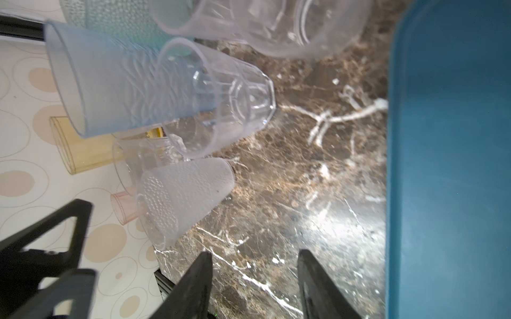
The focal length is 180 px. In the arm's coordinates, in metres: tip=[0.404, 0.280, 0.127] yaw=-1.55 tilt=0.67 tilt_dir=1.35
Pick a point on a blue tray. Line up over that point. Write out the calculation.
Blue tray: at (449, 182)
Where the gripper would land: (324, 183)
Gap right in the picture ≈ 0.081 m
Gap up in the picture ≈ 0.026 m
Picture right, in the arm's axes = (cos(yaw), sin(yaw)) = (cos(-1.55), sin(-1.55)) = (0.021, -1.000)
Picture up, in the arm's axes = (-sin(yaw), cos(yaw)) = (1.000, 0.021)
Move = gap right × picture right + gap up × picture up = 0.081 × (0.021, -1.000) + 0.026 × (1.000, 0.021) = (0.028, -0.080) m
Target = tip + move = (0.404, 0.280) + (0.028, -0.080) = (0.432, 0.200) m
Length of the move = √(0.028² + (-0.080)²) = 0.085 m
Lined up before the move (within 0.02 m)? 0.085 ≥ 0.02, so no
